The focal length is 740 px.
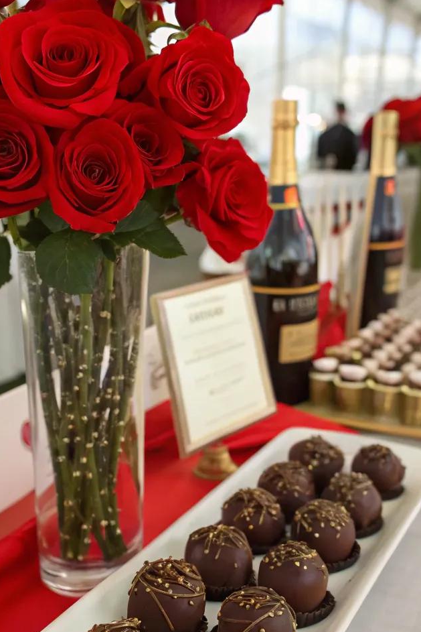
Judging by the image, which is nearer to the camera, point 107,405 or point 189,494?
point 107,405

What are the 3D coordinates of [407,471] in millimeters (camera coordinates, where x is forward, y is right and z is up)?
(867, 229, -181)

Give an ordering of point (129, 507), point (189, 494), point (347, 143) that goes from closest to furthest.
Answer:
point (129, 507) < point (189, 494) < point (347, 143)

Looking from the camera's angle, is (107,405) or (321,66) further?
(321,66)

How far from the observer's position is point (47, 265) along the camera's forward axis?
53 centimetres

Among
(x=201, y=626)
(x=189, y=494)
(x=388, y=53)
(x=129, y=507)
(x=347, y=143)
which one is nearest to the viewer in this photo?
(x=201, y=626)

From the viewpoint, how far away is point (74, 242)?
0.54 metres

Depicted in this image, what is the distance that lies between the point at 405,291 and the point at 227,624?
1523 millimetres

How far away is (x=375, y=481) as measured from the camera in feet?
2.64

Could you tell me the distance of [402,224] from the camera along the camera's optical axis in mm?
1537

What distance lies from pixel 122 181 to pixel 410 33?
16.4 m

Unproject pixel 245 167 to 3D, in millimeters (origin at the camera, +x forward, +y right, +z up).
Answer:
(599, 29, 120)

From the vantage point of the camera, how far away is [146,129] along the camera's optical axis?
1.75ft

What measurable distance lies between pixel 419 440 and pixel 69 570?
0.59 metres

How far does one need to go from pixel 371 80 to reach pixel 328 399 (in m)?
13.3

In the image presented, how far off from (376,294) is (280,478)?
83 centimetres

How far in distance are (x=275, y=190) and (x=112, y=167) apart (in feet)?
2.20

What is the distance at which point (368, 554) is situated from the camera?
703 mm

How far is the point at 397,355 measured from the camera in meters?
1.20

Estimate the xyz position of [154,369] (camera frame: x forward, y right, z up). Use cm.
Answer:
(102, -8, -7)

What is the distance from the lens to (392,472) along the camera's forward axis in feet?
2.65

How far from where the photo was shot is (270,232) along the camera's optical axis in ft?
3.72

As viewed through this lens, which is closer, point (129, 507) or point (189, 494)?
point (129, 507)
